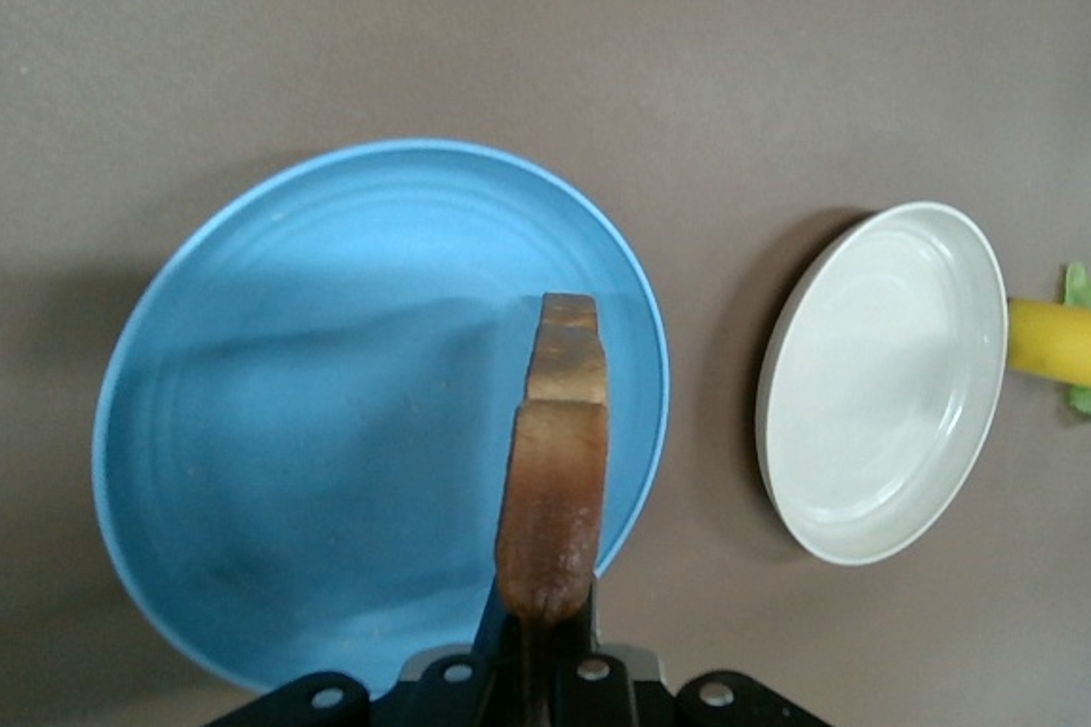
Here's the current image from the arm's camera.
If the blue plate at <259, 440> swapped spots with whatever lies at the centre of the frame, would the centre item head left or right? Left
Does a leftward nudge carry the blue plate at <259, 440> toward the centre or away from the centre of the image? Away from the centre
